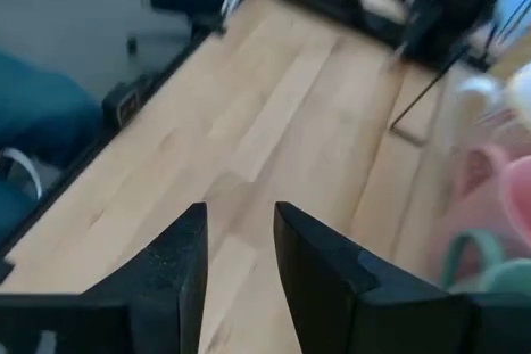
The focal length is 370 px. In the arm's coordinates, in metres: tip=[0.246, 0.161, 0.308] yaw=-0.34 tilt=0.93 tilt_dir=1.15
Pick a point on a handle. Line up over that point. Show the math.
Handle: pixel (476, 236)
Where the gripper would land: (184, 337)
Gap right in the picture ≈ 0.188 m
Gap up in the picture ≈ 0.044 m
Picture right, in the arm's axes = (cos(yaw), sin(yaw)) = (cos(-0.34), sin(-0.34)) = (0.943, -0.333)
Picture up, in the arm's axes = (-sin(yaw), cos(yaw)) = (0.333, 0.943)
Move = gap right × picture right + gap up × picture up = 0.188 × (0.943, -0.333) + 0.044 × (0.333, 0.943) = (0.192, -0.021) m
New position = tip + move = (0.246, 0.161) + (0.192, -0.021) = (0.438, 0.140) m
Distance to move = √(0.192² + (-0.021)²) = 0.193 m
Lined up already (within 0.02 m)? 0.193 ≥ 0.02, so no
